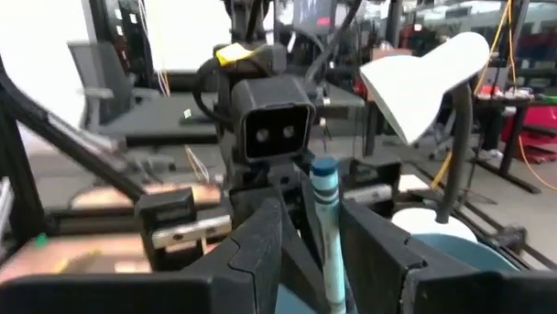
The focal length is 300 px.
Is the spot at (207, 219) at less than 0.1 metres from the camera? no
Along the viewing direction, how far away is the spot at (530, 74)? about 3.84 metres
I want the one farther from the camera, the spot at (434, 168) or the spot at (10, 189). the spot at (434, 168)
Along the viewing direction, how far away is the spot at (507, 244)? about 0.45 metres
